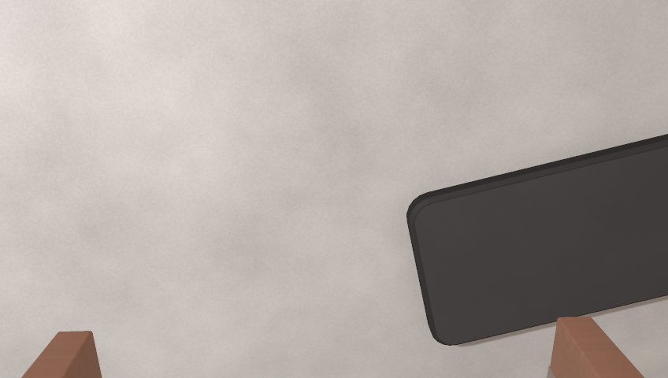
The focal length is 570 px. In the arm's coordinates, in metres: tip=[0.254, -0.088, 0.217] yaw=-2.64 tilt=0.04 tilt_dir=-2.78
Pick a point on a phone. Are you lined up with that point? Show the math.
Phone: at (543, 242)
Spot straight below the gripper: (307, 131)
Gap right in the image ≈ 0.089 m
Gap up in the image ≈ -0.045 m
Image right, in the arm's axes = (cos(yaw), sin(yaw)) = (cos(-2.64), sin(-2.64)) = (-0.877, -0.481)
Image up, in the arm's axes = (-sin(yaw), cos(yaw)) = (0.481, -0.877)
Move = gap right × image right + gap up × image up = 0.089 × (-0.877, -0.481) + (-0.045) × (0.481, -0.877) = (-0.100, -0.003) m
New position = tip + move = (0.254, -0.088) + (-0.100, -0.003) = (0.154, -0.091) m
Length of the move = √((-0.100)² + (-0.003)²) = 0.100 m
Lined up (within 0.02 m)? 0.100 ≥ 0.02, so no
